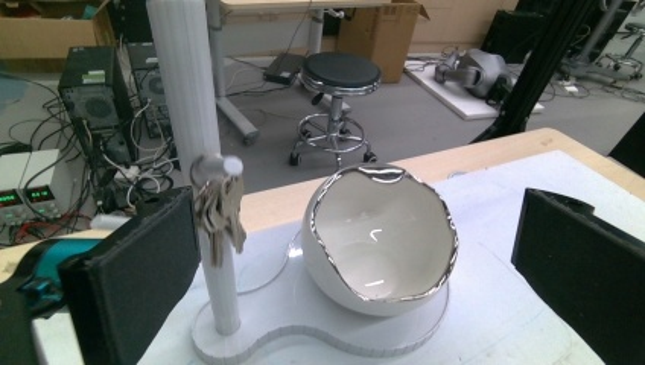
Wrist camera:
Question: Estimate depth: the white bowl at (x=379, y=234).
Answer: About 34.7 centimetres.

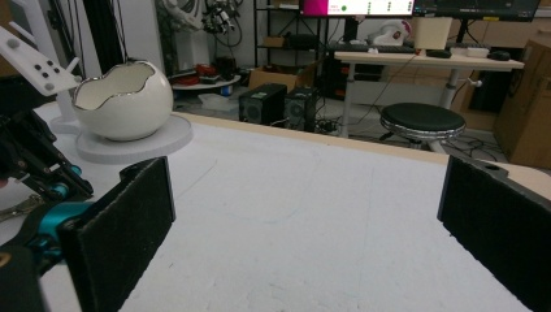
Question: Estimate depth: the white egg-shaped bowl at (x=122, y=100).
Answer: About 35.9 centimetres.

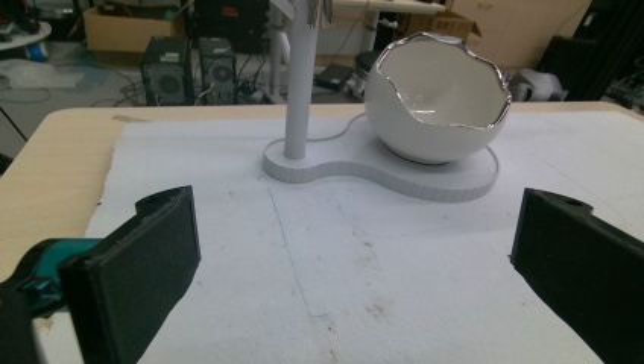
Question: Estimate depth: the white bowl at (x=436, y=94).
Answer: About 37.0 centimetres.

